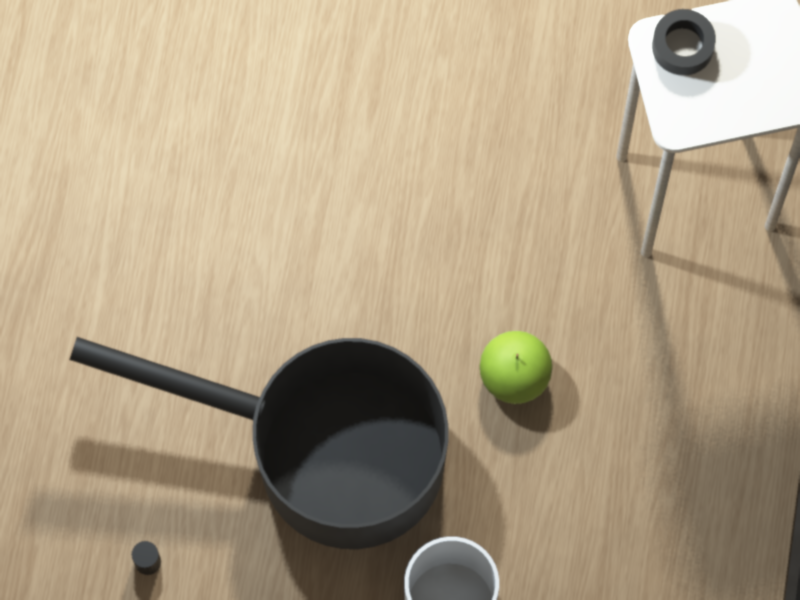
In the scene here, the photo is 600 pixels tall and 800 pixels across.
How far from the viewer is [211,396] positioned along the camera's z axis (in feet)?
8.683

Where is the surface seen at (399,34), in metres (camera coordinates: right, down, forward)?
(0.000, -0.248, 2.856)

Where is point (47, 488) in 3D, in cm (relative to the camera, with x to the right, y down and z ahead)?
(-31.4, 16.8, 272.7)

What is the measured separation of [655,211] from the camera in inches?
105.01

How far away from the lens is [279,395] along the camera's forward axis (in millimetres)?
2710

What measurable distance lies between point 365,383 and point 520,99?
1.016 ft

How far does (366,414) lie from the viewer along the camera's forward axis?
274.2cm

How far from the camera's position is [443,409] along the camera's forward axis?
8.689ft

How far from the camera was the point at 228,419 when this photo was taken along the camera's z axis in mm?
2745

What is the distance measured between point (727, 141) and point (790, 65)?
8.5 cm

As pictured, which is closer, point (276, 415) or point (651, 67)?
point (651, 67)

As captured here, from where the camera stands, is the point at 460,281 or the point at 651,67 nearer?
the point at 651,67

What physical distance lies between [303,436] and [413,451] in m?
0.099

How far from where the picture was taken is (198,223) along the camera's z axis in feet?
9.189

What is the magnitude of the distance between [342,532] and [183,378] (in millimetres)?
191

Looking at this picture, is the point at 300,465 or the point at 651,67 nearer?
the point at 651,67

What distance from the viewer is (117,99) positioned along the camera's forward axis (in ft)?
9.310
